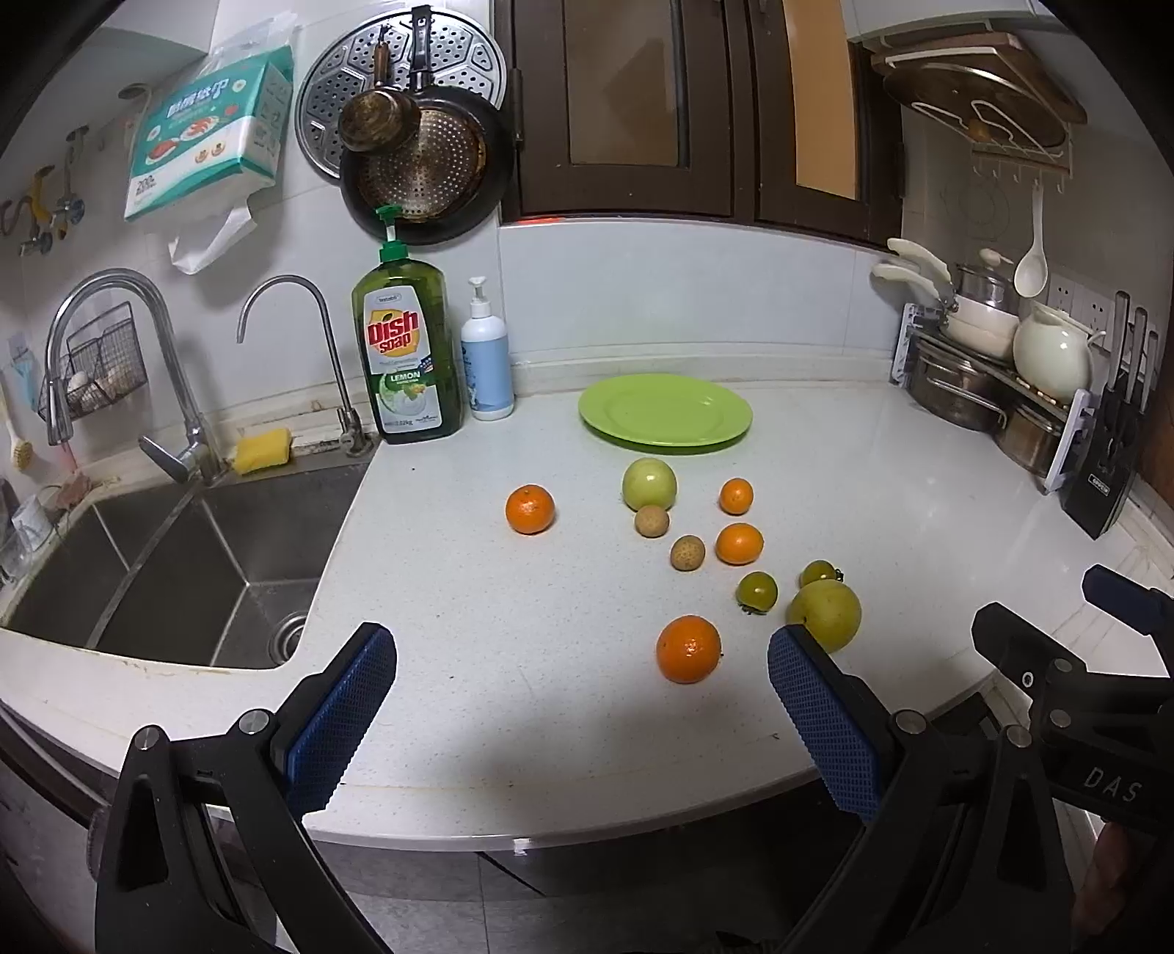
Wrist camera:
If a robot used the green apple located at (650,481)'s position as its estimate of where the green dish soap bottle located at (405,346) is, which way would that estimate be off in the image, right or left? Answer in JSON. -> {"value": "right"}
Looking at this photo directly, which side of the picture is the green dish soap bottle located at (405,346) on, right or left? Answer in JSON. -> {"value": "left"}
